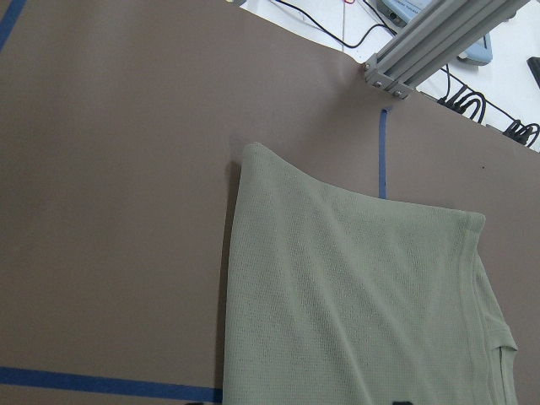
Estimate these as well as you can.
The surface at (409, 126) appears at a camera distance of 52.0 centimeters.
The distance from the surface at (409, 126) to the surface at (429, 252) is 17.2 centimeters.
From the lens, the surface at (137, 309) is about 30.0 centimeters away.
